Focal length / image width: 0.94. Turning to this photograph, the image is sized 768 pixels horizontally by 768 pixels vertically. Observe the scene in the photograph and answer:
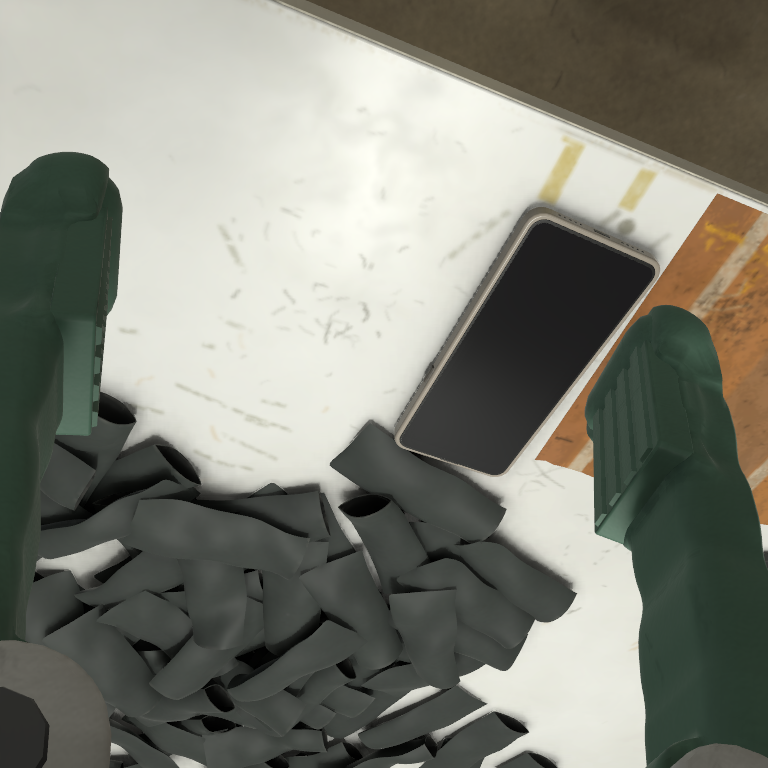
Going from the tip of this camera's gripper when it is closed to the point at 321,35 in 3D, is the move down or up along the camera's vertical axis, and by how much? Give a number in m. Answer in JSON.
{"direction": "up", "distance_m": 0.129}

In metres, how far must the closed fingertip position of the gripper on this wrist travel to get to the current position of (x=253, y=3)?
0.217

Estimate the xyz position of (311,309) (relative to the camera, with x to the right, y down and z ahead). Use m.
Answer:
(-0.038, -0.039, 0.384)

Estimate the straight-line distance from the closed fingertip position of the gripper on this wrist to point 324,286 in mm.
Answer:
245

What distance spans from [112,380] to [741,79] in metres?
1.005

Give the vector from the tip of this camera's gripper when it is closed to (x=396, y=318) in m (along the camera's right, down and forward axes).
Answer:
(0.008, -0.020, 0.253)

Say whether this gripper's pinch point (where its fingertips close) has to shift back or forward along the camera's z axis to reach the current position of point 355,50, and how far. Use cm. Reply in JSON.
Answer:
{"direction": "forward", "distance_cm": 17.0}

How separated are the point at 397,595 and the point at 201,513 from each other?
0.483 feet

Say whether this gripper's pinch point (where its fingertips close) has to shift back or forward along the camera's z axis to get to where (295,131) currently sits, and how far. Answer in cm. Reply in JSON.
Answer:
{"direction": "forward", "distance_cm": 19.1}

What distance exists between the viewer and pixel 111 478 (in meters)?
0.453

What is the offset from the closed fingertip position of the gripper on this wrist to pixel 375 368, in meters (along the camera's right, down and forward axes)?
(-0.004, 0.006, 0.274)

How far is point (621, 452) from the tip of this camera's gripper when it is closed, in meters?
0.050

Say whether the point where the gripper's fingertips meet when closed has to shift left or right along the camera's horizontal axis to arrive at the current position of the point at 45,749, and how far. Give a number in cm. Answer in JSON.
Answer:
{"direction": "left", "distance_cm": 2.3}

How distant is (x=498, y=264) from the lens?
36.0 cm

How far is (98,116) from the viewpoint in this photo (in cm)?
32.1

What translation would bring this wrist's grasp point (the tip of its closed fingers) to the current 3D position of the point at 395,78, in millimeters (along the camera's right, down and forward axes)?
(6, -116, 177)

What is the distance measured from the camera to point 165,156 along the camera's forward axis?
1.090 feet

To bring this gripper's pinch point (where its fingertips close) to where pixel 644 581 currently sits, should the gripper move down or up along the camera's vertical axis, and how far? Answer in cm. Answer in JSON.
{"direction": "down", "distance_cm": 4.4}

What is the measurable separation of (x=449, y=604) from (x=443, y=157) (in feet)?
1.019

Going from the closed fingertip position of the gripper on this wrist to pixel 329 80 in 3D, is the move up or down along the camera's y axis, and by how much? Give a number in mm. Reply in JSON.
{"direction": "up", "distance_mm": 115}
